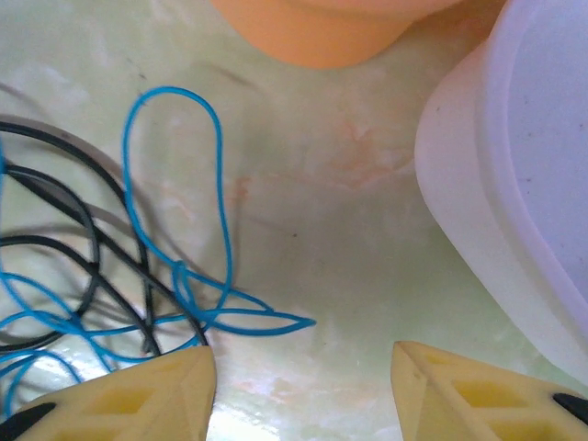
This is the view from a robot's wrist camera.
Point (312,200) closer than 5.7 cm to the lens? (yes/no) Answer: No.
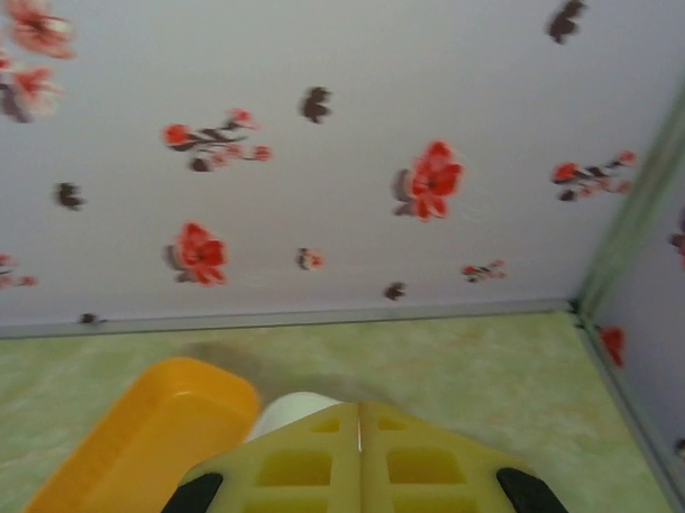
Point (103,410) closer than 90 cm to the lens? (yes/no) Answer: Yes.
